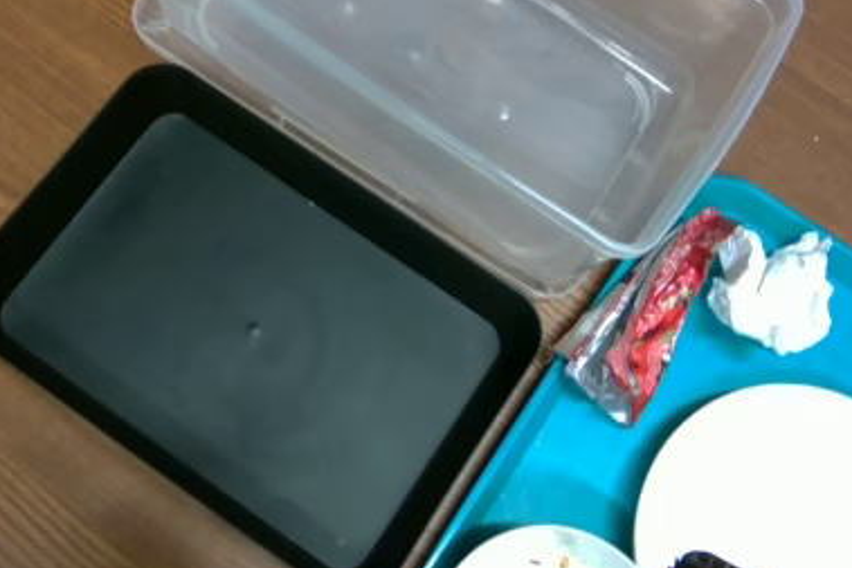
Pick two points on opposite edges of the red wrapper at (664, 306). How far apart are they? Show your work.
True size ≈ 12.6 cm
Edge pixels: (588, 392), (734, 230)
Size in the image = sqrt((734 - 588)^2 + (392 - 230)^2) = 218 px
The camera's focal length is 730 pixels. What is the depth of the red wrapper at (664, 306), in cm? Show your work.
Depth = focal length * true size / size in the image = 730 * 12.6 / 218 = 42.2 cm
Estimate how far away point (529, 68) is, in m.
0.459
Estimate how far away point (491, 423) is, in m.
0.408
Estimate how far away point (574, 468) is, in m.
0.409
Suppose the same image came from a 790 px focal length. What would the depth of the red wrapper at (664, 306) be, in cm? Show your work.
Depth = focal length * true size / size in the image = 790 * 12.6 / 218 = 45.7 cm
